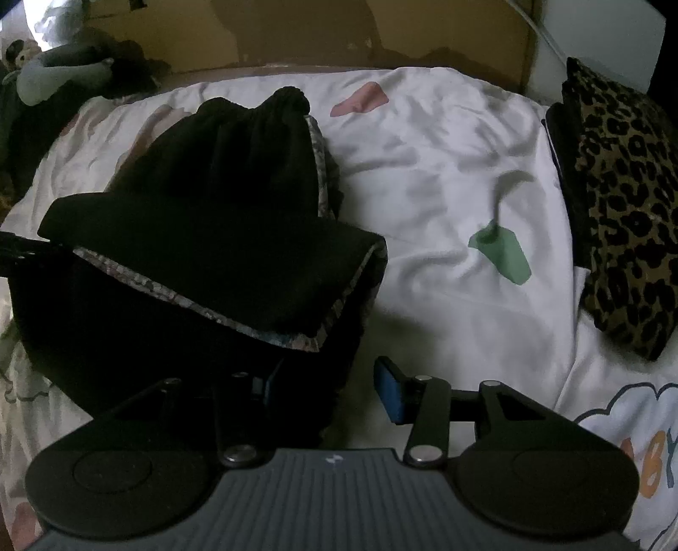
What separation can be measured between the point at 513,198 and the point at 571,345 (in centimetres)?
12.4

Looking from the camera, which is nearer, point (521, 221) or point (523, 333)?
point (523, 333)

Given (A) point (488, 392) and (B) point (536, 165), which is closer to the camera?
(A) point (488, 392)

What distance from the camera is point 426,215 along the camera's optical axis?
22.1cm

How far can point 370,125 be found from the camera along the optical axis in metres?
0.29

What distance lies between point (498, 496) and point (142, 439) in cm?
6.9

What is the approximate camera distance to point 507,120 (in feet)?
0.87

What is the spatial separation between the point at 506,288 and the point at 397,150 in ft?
0.51

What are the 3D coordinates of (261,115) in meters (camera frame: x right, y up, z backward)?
(-0.061, 0.141, -0.227)

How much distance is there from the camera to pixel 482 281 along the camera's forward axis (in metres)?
0.19

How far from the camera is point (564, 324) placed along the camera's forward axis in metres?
0.16

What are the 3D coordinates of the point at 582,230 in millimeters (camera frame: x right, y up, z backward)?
(188, 44, -184)

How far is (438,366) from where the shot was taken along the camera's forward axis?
0.555ft

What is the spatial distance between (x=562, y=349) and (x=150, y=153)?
1.215ft

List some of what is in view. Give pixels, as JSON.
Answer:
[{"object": "soft toy", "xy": [63, 72]}, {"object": "leopard-print cushion", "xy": [622, 204]}]

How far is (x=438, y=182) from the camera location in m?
0.23

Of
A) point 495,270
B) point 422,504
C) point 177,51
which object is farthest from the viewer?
point 177,51

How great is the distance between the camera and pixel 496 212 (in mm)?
211
